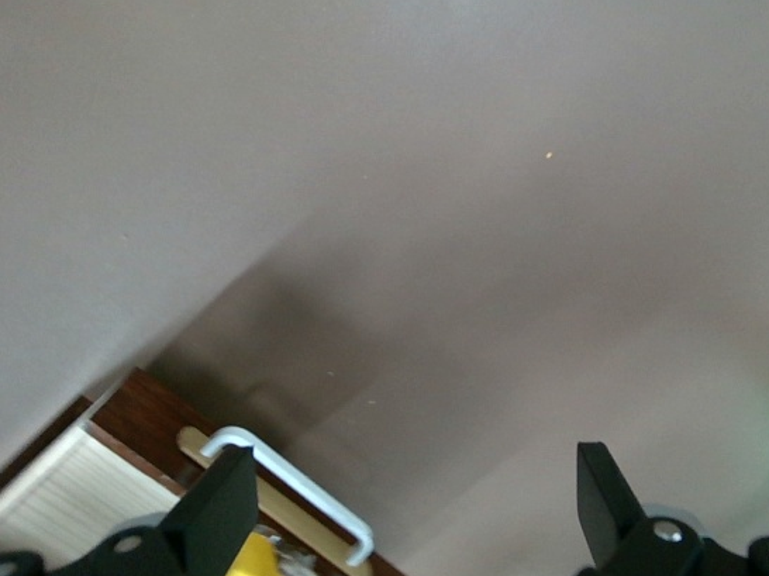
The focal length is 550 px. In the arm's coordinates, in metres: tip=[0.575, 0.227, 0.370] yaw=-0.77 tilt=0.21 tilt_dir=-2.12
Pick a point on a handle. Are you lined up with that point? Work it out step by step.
Handle: pixel (288, 479)
Spot straight below the gripper: (420, 195)
Error right in the image ≈ -0.110 m
Error up in the image ≈ -0.196 m
Image right, in the arm's axes = (cos(yaw), sin(yaw)) = (cos(-0.77), sin(-0.77)) = (0.718, -0.696)
Image up, in the arm's axes = (-sin(yaw), cos(yaw)) = (0.696, 0.718)
Move = error right × image right + error up × image up = -0.110 × (0.718, -0.696) + (-0.196) × (0.696, 0.718) = (-0.215, -0.064) m
Goal = tip + move = (0.575, 0.227) + (-0.215, -0.064) = (0.360, 0.163) m
Length of the move = √((-0.215)² + (-0.064)²) = 0.224 m
Lined up (within 0.02 m)? 0.224 ≥ 0.02, so no
